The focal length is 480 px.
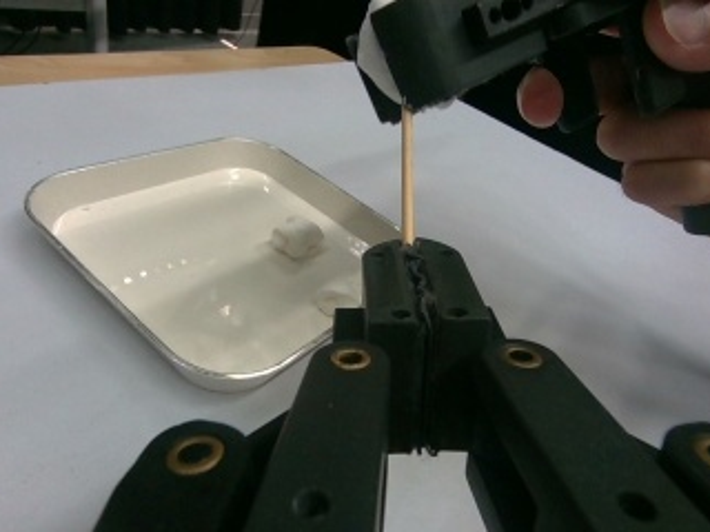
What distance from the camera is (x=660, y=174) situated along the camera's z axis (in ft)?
0.531

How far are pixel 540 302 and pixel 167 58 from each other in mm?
417

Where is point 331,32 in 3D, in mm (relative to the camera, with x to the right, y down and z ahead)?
(-57, -579, 1190)

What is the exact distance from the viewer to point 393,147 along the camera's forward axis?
1.344 feet

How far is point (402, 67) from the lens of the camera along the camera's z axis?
0.362ft

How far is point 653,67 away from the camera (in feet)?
0.429

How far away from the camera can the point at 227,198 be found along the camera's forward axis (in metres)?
0.285

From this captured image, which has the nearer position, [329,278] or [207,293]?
[207,293]

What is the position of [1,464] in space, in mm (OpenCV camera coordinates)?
(-108, 61, 147)

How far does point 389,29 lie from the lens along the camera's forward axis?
0.354ft

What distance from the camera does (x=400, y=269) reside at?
0.320 feet

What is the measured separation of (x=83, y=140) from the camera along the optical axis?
29.4 cm

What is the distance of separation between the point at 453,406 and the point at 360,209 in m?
0.211

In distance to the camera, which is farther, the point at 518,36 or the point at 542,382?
the point at 518,36

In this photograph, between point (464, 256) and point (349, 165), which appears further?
point (349, 165)

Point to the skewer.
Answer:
(407,176)

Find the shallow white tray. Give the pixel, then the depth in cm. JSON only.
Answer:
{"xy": [169, 267], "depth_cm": 22.9}

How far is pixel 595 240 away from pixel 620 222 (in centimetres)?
6.4

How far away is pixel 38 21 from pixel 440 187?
6.481 ft
